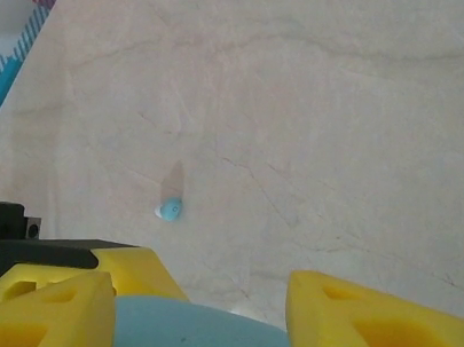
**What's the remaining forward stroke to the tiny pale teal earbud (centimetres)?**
26.3

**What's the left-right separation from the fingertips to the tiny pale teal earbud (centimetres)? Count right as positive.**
-2.2

